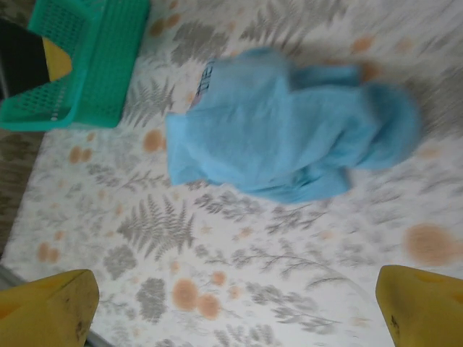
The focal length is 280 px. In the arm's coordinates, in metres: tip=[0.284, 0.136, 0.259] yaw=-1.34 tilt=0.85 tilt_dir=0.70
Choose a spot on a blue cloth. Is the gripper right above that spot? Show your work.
Blue cloth: at (275, 129)
Going straight down, the gripper lands at: (339, 264)
Gap right in the picture ≈ -0.035 m
Gap up in the picture ≈ 0.131 m
Picture right, in the arm's axes = (cos(yaw), sin(yaw)) = (cos(-1.34), sin(-1.34)) = (0.229, -0.973)
Picture up, in the arm's axes = (-sin(yaw), cos(yaw)) = (0.973, 0.229)
Move = gap right * picture right + gap up * picture up = -0.035 * (0.229, -0.973) + 0.131 * (0.973, 0.229) = (0.119, 0.064) m
New position = tip + move = (0.284, 0.136) + (0.119, 0.064) = (0.403, 0.200) m
Distance to move = sqrt(0.119^2 + 0.064^2) = 0.135 m
Lined up (within 0.02 m)? 0.135 >= 0.02, so no
